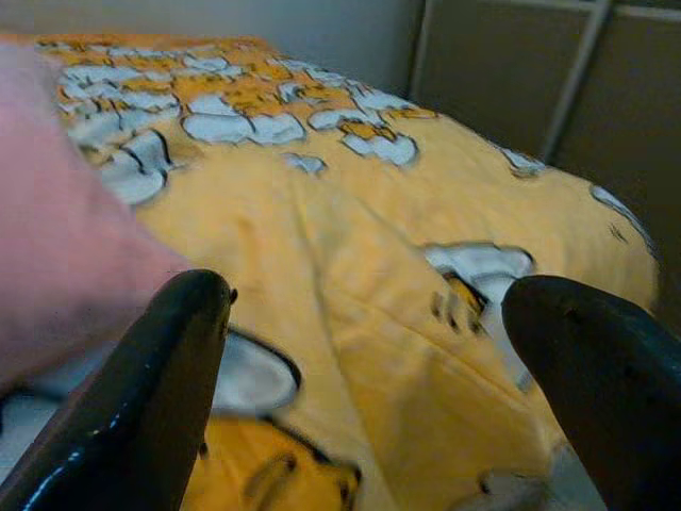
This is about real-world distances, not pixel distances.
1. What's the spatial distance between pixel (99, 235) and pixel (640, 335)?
approx 23.8 cm
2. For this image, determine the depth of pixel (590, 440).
7.6 cm from the camera.
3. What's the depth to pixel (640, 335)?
Looks like 6.8 cm.
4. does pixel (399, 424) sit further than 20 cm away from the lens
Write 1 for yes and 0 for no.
1
